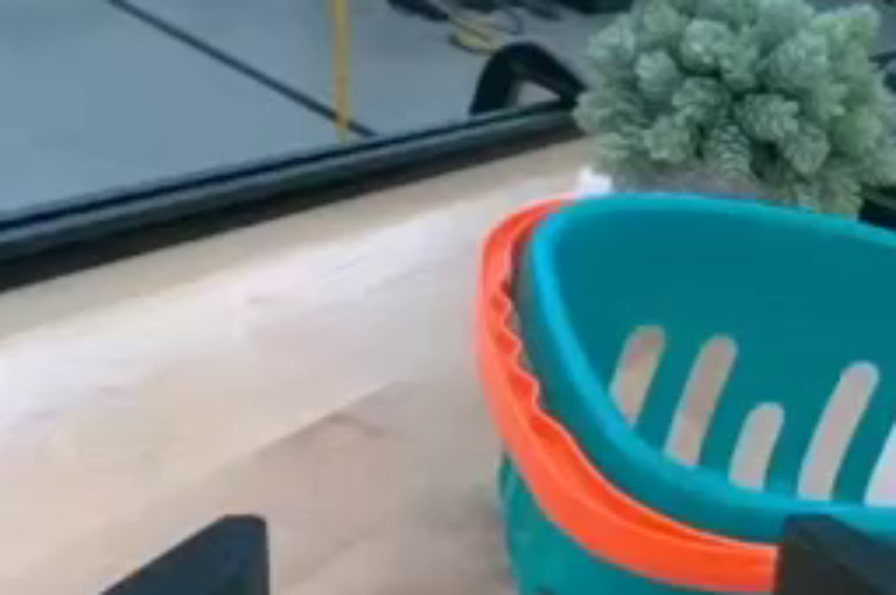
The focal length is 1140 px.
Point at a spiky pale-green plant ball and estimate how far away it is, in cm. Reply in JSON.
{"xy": [736, 103], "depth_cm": 48.2}
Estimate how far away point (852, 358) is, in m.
0.386
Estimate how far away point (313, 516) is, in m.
0.331
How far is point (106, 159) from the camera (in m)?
2.320
